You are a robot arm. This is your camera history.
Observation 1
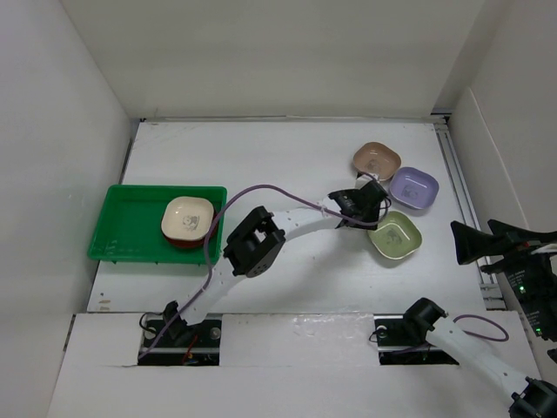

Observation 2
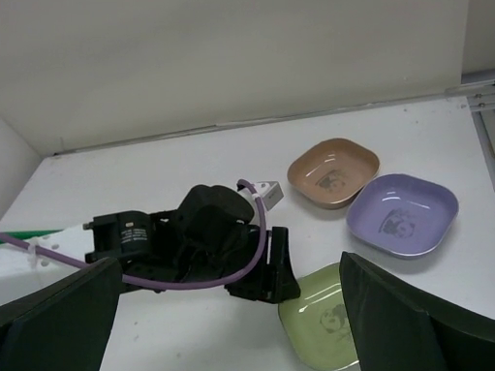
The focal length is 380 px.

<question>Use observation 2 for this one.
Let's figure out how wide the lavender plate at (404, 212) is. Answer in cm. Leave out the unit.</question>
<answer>14.1</answer>
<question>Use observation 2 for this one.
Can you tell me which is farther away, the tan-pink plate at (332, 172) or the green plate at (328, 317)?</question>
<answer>tan-pink plate</answer>
